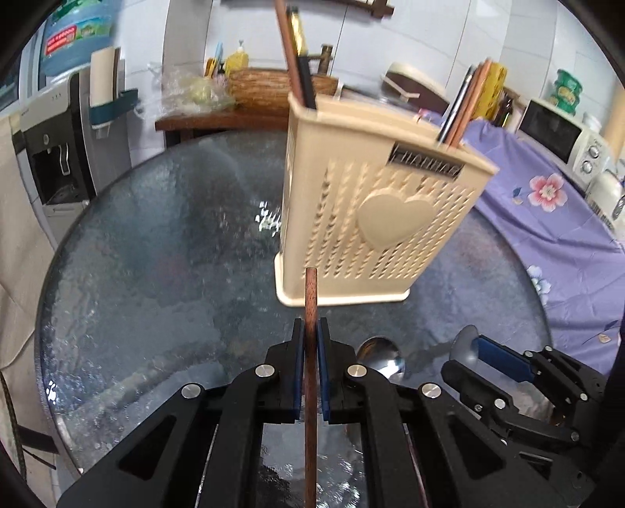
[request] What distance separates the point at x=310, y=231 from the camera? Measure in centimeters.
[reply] 14.6 centimeters.
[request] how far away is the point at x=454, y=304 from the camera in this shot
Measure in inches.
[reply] 9.6 inches.
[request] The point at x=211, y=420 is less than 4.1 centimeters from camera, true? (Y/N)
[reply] N.
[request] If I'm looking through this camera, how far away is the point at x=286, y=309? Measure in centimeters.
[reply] 20.5 centimeters.
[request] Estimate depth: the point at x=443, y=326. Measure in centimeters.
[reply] 22.1 centimeters.
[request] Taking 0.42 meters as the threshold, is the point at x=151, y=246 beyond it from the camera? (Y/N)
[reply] N.
